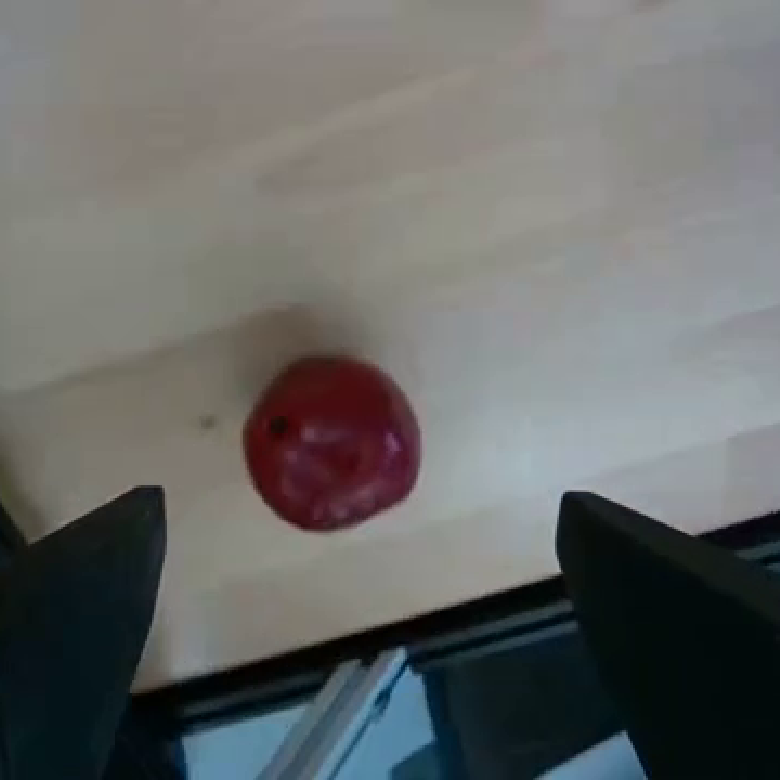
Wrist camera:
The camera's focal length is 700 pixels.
Prompt: With 4 cm more along my pointing direction, would I still be short of the round red fruit?
Response: yes

